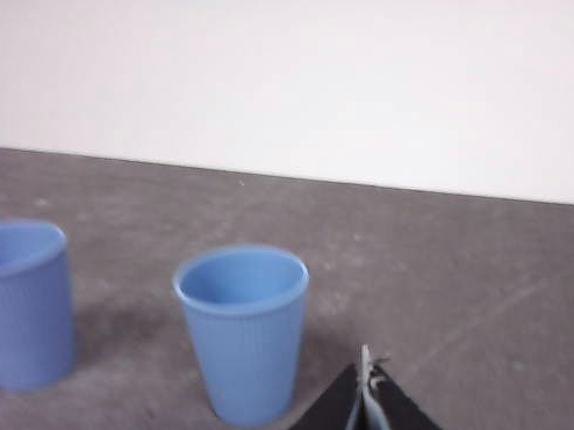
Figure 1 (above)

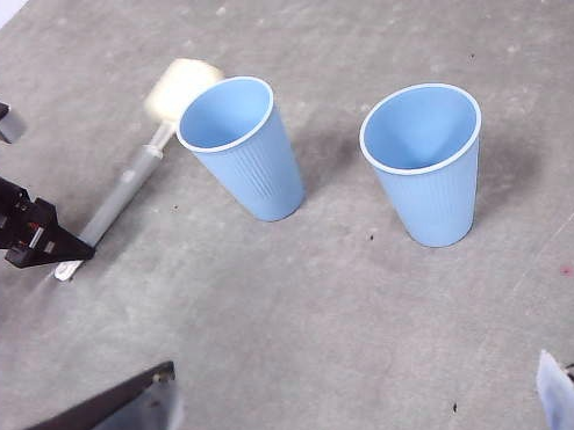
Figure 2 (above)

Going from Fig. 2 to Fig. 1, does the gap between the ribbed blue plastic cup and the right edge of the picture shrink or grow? grow
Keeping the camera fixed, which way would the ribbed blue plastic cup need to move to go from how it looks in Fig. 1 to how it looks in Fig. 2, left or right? right
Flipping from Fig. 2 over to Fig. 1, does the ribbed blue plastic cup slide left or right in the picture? left
